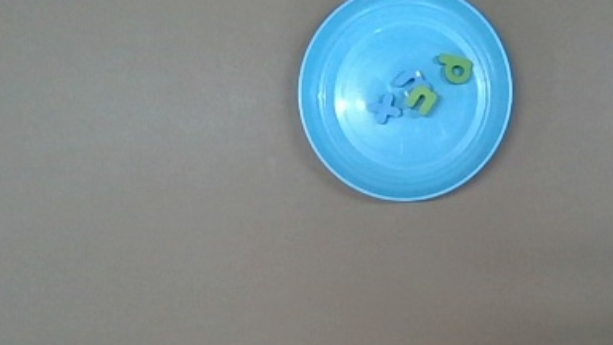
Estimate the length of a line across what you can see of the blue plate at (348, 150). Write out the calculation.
True size ≈ 20.1 cm
Opposite edges: (297, 92), (513, 92)
Size in pixels = 513 − 297 = 216 px
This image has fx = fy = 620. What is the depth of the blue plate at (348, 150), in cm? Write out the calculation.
Depth = focal length × true size ÷ size in pixels = 620 × 20.1 ÷ 216 = 57.7 cm
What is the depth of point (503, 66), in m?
0.572
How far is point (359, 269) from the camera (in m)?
0.623
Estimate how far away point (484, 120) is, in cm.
58.6
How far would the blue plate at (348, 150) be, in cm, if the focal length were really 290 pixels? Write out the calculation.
Depth = focal length × true size ÷ size in pixels = 290 × 20.1 ÷ 216 = 27.0 cm
